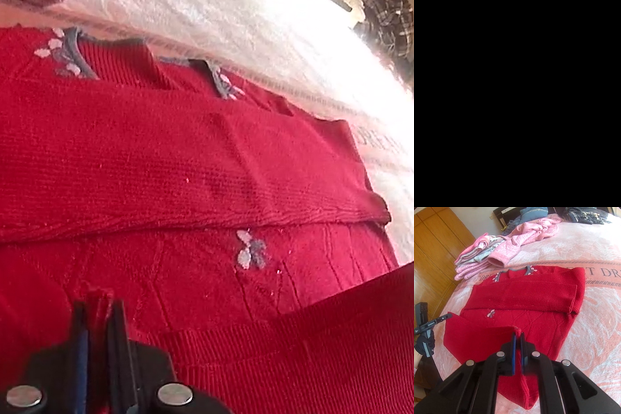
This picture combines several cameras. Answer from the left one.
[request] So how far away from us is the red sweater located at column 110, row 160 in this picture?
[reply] 25.4 cm
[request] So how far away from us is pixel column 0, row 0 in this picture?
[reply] 31.9 cm
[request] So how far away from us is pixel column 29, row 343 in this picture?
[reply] 16.5 cm
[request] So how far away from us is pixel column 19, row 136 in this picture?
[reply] 22.5 cm
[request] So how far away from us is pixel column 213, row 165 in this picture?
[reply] 30.2 cm
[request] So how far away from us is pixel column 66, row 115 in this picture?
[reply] 26.3 cm
